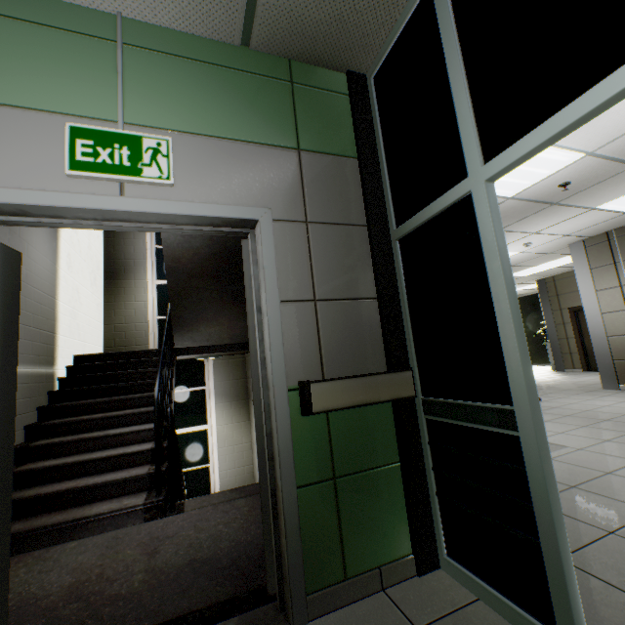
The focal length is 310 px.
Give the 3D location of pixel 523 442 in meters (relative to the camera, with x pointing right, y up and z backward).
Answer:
(0.89, -0.55, -1.31)

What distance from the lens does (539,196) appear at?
4.62 meters

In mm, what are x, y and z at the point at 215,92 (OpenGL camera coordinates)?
(-589, 1334, -1894)

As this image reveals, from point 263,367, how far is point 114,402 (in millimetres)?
3392

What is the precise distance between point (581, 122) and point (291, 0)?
5.53 ft

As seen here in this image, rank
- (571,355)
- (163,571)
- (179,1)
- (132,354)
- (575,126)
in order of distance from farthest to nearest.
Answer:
(571,355) > (132,354) > (163,571) > (179,1) > (575,126)

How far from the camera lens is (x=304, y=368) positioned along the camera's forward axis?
1.78 metres

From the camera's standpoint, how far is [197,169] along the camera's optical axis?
177 centimetres

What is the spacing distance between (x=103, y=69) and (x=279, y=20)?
1.05 m

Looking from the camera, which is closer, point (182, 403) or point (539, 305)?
point (182, 403)

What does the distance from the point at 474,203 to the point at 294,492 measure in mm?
1691

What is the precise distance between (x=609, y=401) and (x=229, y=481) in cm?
766

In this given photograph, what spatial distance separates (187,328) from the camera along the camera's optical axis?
17.1 ft

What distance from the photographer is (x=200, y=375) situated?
7.49m

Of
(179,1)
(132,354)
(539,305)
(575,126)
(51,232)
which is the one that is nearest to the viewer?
(575,126)

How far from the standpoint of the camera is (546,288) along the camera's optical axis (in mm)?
11016

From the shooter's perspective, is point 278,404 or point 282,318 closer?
point 278,404

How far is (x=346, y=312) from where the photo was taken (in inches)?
76.2

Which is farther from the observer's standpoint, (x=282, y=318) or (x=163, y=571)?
(x=163, y=571)

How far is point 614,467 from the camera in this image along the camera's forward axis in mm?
2887

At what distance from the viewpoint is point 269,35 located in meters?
1.96

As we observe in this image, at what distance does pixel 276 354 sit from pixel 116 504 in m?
2.41

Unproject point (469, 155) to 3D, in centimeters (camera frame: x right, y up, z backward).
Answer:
(75, 75, -150)
